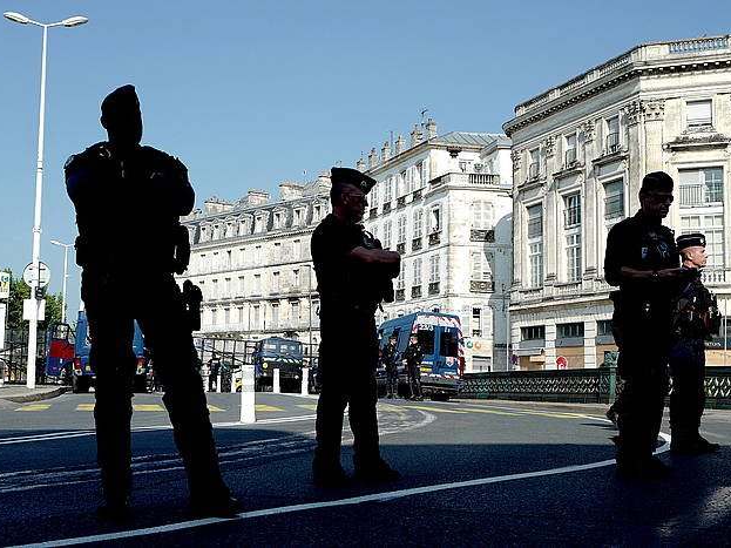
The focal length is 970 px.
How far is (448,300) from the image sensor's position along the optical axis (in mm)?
63232

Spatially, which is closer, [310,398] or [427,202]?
[310,398]

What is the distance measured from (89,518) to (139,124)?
1.66 meters

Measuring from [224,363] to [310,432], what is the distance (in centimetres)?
5202

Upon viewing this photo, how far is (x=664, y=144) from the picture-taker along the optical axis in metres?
44.3

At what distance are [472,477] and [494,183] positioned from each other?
2389 inches

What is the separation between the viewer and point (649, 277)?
555 centimetres

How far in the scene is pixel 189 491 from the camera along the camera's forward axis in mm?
4377

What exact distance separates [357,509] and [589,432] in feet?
21.8

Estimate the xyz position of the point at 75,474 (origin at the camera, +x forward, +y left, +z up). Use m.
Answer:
(5.67, 1.69, -1.17)

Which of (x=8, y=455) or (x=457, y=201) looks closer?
(x=8, y=455)

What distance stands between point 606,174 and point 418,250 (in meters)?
22.9

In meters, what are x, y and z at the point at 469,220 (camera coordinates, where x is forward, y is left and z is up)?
(64.18, -6.89, 3.56)

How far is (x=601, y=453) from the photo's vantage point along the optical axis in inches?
283

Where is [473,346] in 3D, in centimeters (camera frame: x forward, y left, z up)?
(6281, -697, -469)

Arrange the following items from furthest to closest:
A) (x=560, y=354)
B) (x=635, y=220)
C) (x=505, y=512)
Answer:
(x=560, y=354), (x=635, y=220), (x=505, y=512)

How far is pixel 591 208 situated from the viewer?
47619 mm

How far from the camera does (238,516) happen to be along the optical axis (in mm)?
3883

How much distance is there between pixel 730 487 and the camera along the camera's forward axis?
496cm

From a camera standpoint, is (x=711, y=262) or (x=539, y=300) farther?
(x=539, y=300)

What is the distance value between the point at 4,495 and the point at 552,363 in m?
47.9

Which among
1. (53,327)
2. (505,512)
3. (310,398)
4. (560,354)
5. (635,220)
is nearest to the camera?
(505,512)

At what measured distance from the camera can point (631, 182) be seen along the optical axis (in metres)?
45.2
